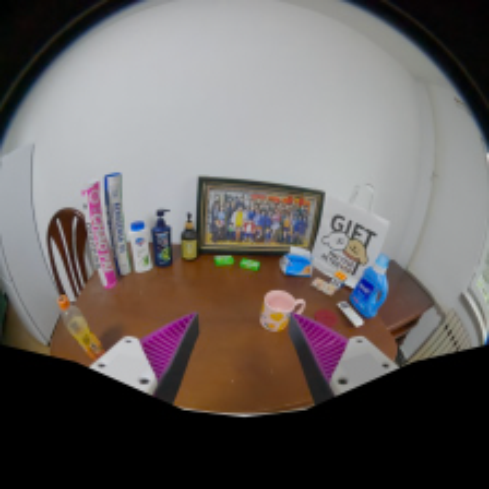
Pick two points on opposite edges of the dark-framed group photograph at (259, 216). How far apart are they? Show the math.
True size: about 33.7 cm
Edges: (259, 251), (261, 181)
Apparent size = sqrt((261 - 259)^2 + (251 - 181)^2) = 70 px
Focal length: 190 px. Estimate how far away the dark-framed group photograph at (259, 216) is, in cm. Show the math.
Distance from the camera = focal length * true size / apparent size = 190 * 33.7 / 70 = 91.5 cm
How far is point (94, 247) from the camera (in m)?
0.485
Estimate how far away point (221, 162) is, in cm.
80.3
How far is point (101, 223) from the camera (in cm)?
48.2
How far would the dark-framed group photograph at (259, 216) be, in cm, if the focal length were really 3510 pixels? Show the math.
Distance from the camera = focal length * true size / apparent size = 3510 * 33.7 / 70 = 1689.8 cm
